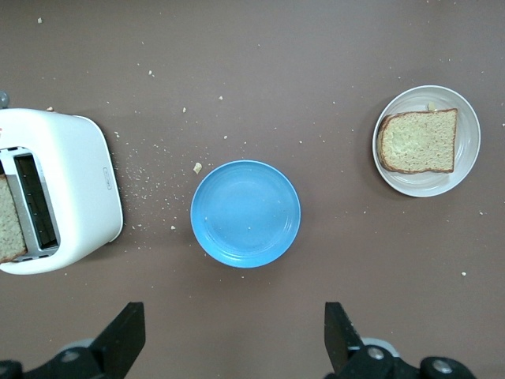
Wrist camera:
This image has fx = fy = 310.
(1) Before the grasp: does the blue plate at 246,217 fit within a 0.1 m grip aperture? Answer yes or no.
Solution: no
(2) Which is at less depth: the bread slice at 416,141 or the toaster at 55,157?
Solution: toaster
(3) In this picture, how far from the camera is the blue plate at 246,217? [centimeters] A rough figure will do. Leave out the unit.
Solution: 57
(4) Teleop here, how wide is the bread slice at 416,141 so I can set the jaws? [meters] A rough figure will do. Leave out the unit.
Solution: 0.14
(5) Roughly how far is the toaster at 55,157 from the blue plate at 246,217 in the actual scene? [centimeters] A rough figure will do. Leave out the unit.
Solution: 31
